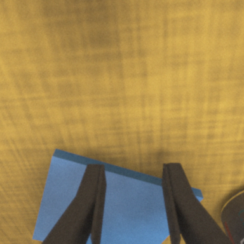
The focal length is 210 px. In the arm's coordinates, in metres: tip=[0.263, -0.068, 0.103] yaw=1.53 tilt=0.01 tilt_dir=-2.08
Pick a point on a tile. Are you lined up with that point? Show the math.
Tile: pixel (123, 201)
Spot straight below the gripper: (133, 152)
Error right in the picture ≈ -0.007 m
Error up in the picture ≈ -0.034 m
Picture right, in the arm's axes = (cos(yaw), sin(yaw)) = (cos(1.53), sin(1.53)) = (0.041, 0.999)
Picture up, in the arm's axes = (-sin(yaw), cos(yaw)) = (-0.999, 0.041)
Move = error right × picture right + error up × picture up = -0.007 × (0.041, 0.999) + (-0.034) × (-0.999, 0.041) = (0.034, -0.008) m
Target = tip + move = (0.263, -0.068) + (0.034, -0.008) = (0.297, -0.076) m
Distance to move = √(0.034² + (-0.008)²) = 0.035 m
Lined up (within 0.02 m)? 0.035 ≥ 0.02, so no
